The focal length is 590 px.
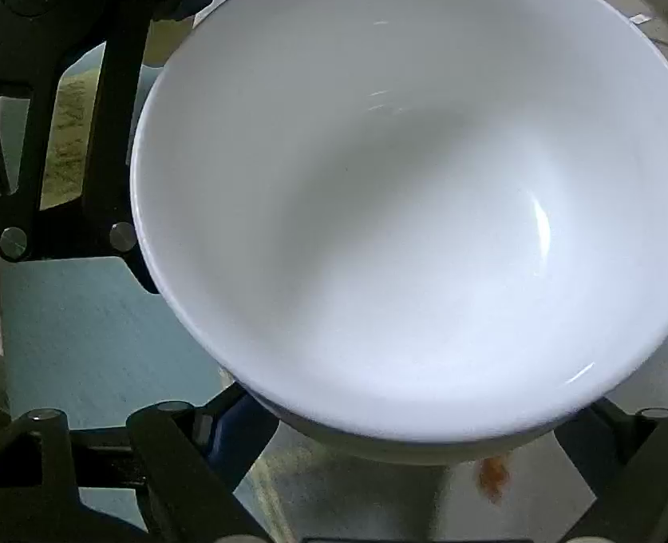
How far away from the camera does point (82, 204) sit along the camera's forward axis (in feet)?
0.426

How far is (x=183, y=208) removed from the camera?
105 mm

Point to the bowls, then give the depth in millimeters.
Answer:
(422,189), 133 millimeters

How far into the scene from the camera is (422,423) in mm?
78

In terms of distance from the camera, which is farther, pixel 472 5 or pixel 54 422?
pixel 472 5

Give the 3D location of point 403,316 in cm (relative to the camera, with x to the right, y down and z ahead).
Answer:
(1.5, 1.0, 12.6)

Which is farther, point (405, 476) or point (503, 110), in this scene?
point (405, 476)

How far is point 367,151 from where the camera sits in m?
0.133

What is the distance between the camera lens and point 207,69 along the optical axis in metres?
0.109

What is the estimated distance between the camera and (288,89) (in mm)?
122

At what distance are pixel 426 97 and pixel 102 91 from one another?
0.077 meters

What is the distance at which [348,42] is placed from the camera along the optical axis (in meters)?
0.122

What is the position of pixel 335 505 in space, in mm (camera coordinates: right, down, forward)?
(-1, 90, 216)

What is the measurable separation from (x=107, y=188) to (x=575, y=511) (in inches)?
7.63

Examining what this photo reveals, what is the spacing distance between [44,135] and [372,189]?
78 millimetres

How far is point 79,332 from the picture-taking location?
0.834 ft

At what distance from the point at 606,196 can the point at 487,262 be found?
0.030 m
